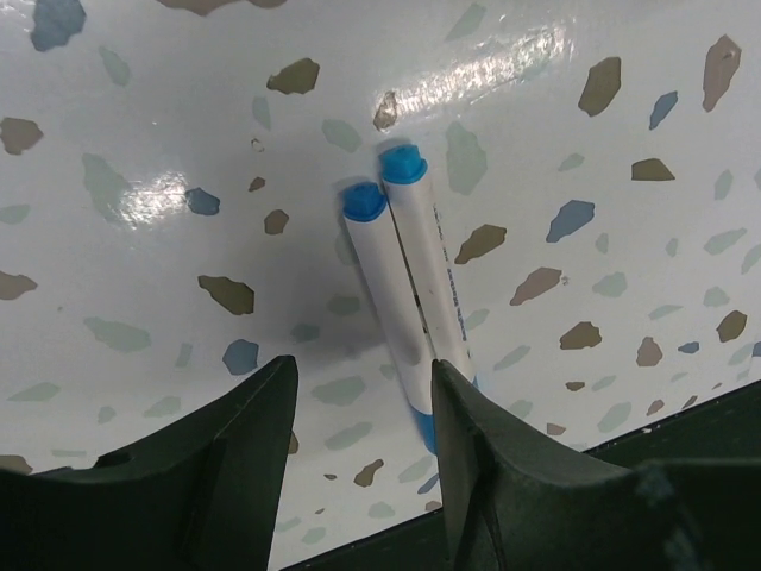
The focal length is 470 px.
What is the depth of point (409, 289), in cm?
15.5
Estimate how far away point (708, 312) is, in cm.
19.8
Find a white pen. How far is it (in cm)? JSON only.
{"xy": [365, 205], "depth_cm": 12.9}
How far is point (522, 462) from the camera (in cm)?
7.0
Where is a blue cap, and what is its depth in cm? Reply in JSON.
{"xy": [402, 163], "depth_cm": 12.4}
